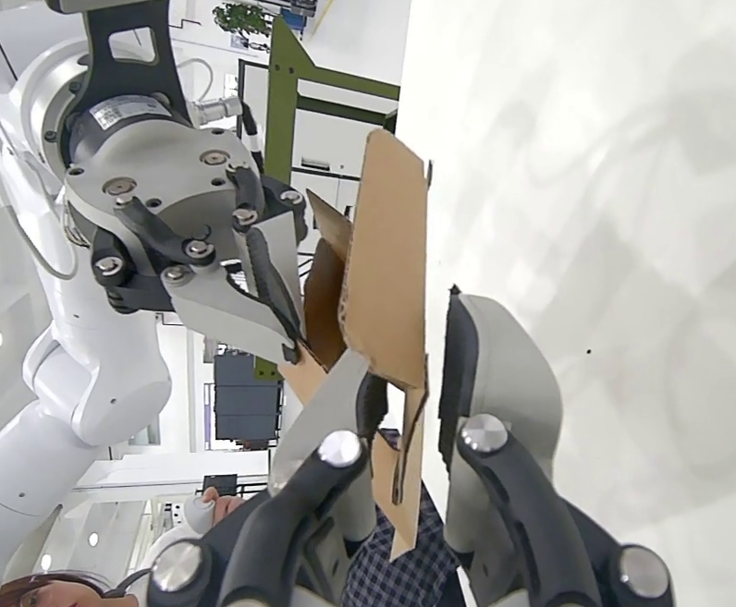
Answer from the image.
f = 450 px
Operator: Nearer to camera: point x=159, y=508, or point x=526, y=560? Answer in a sentence.
Robot: Between point x=159, y=508 and point x=526, y=560, the one closer to the camera is point x=526, y=560.
Operator: What's the depth to point x=508, y=503 in mm? Answer in a sentence.
Robot: Point x=508, y=503 sits 70 mm from the camera.
Operator: Note to self: check how much farther point x=255, y=46 is from the camera than point x=649, y=42. Give it in mm. Answer in a sentence.
Robot: The difference in camera distance, point x=255, y=46 minus point x=649, y=42, is 4738 mm.
